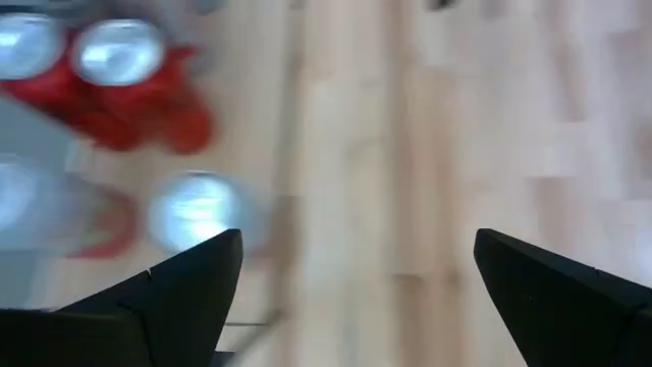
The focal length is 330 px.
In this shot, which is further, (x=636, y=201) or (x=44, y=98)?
(x=636, y=201)

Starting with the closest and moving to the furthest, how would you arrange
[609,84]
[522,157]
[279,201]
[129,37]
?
[129,37] < [279,201] < [522,157] < [609,84]

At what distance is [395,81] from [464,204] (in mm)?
180

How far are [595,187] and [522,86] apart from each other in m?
0.155

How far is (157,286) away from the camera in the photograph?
6.7 centimetres

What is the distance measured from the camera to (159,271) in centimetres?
7.4

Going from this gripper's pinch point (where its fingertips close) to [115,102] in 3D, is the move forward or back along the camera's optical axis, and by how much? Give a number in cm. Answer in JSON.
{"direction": "forward", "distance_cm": 13.4}

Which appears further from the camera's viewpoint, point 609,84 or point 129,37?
point 609,84

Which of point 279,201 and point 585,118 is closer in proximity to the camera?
point 279,201

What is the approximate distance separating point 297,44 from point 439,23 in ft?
0.707

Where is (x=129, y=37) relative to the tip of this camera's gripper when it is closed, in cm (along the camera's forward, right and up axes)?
(13.0, -15.6, 12.9)

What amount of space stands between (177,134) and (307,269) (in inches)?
7.35

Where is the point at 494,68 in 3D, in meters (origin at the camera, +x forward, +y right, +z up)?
(0.443, 0.225, 0.160)

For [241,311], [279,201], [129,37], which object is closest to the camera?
[129,37]

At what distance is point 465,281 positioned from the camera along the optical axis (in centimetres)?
35.7

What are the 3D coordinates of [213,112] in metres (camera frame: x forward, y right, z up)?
(0.360, -0.126, 0.081)

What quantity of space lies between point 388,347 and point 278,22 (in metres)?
0.387

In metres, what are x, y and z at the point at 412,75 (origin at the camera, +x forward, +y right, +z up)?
(0.435, 0.110, 0.147)

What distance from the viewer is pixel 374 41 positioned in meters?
0.449

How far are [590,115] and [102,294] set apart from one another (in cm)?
54.3

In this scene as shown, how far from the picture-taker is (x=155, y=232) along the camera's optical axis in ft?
1.040

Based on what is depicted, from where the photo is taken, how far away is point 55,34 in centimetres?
24.0

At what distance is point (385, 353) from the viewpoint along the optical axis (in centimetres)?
33.2

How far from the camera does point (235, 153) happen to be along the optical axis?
346mm

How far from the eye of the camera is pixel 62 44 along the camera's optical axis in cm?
23.7

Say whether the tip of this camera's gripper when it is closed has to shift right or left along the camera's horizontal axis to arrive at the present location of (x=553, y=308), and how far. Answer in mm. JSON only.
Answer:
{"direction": "right", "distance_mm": 41}

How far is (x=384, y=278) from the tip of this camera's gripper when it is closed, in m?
0.263
